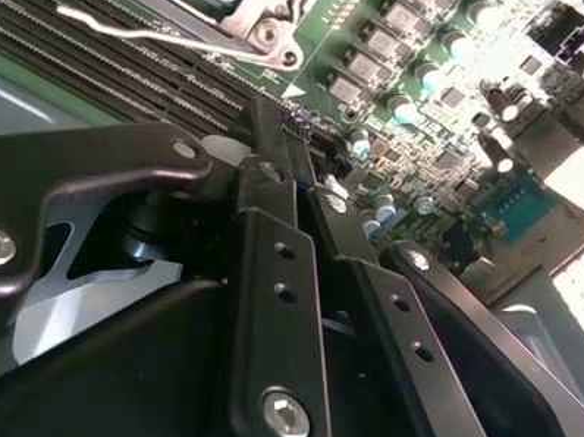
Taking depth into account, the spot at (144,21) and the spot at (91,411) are 159 millimetres apart.
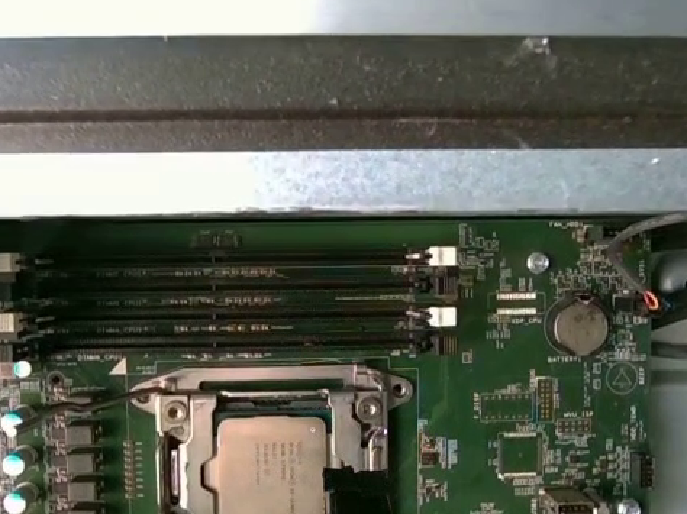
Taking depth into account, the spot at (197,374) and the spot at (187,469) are 34 millimetres apart.
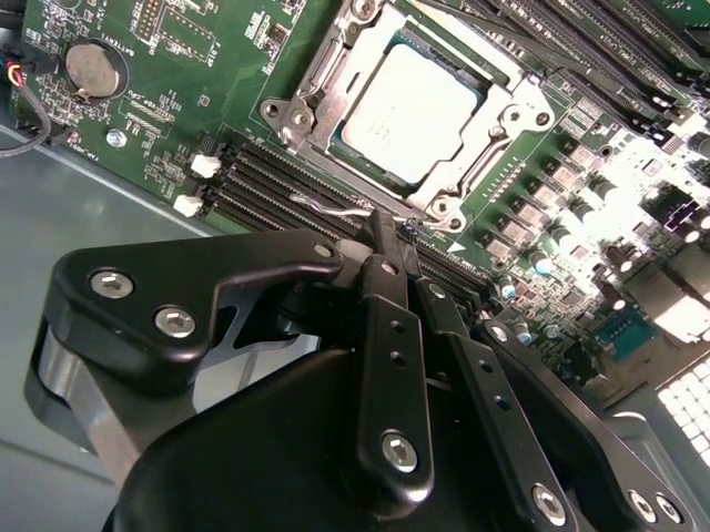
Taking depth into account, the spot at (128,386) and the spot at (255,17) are 145 millimetres apart.
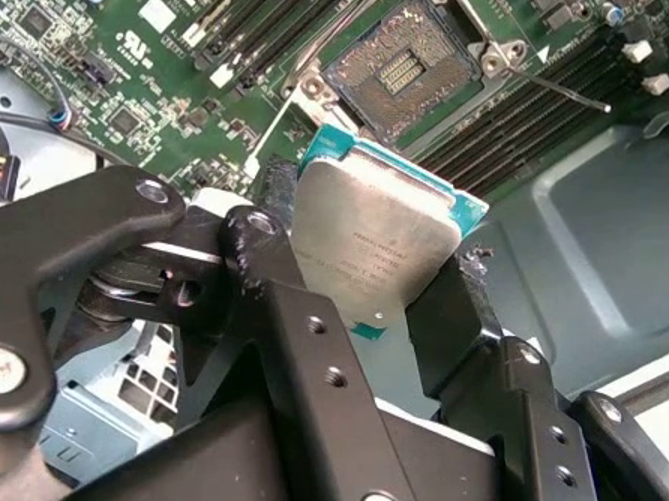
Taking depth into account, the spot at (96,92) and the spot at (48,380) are 263 millimetres apart.
